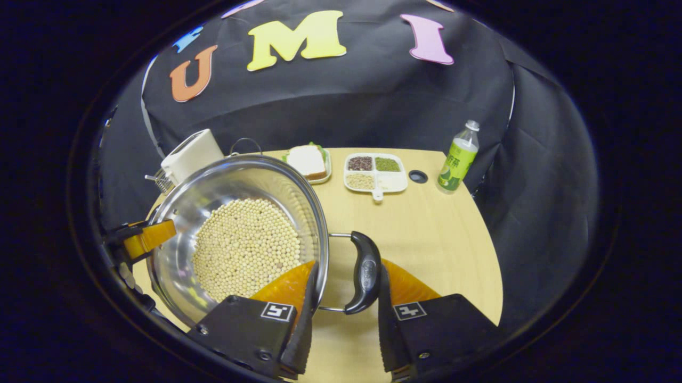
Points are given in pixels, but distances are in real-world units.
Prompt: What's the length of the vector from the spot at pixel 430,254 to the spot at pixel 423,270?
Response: 4.0 centimeters

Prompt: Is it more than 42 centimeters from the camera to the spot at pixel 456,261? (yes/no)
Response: No

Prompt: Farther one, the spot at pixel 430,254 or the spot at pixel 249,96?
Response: The spot at pixel 249,96

